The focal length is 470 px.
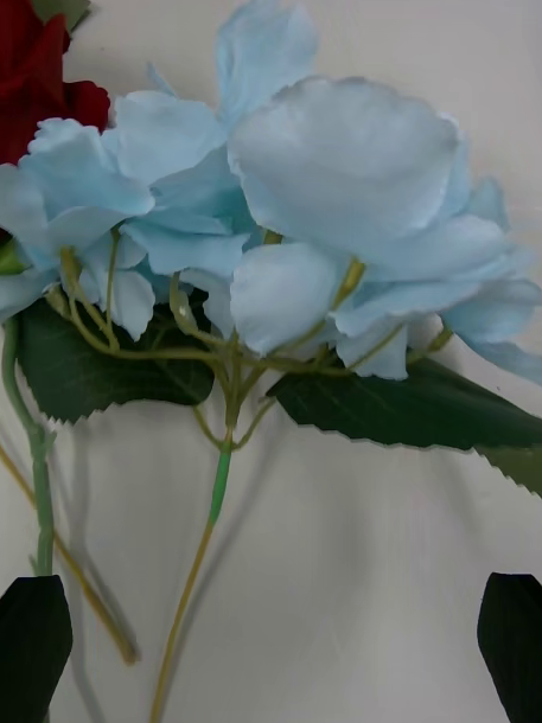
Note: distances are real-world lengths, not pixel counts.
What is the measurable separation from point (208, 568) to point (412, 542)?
8.1 cm

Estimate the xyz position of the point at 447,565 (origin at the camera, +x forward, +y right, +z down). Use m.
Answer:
(0.178, 0.067, 0.078)

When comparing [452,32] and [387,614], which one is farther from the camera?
[387,614]

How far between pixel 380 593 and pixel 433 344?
0.328 ft

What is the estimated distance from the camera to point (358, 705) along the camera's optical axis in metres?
0.187

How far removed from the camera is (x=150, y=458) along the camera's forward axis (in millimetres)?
186

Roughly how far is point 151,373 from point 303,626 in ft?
0.387

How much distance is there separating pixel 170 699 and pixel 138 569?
0.195 ft

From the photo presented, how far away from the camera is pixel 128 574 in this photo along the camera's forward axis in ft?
0.630

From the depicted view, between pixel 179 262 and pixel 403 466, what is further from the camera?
pixel 403 466

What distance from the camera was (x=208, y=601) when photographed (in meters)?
0.190

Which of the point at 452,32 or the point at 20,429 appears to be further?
the point at 20,429

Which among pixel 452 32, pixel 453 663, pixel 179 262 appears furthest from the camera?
pixel 453 663

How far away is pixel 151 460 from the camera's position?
186 mm

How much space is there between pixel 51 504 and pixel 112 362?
76 millimetres

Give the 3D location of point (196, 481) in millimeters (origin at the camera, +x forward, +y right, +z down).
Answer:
(185, -30, 48)

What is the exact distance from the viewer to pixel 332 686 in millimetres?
188

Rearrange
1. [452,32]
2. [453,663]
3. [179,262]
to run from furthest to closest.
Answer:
[453,663] → [452,32] → [179,262]

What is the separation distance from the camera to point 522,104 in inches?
6.27

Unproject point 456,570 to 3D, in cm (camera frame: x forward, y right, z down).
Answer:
(17.8, 7.0, 8.0)

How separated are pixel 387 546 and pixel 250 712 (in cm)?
9.3

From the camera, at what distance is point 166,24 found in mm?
169

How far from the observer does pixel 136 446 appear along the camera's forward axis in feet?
0.611
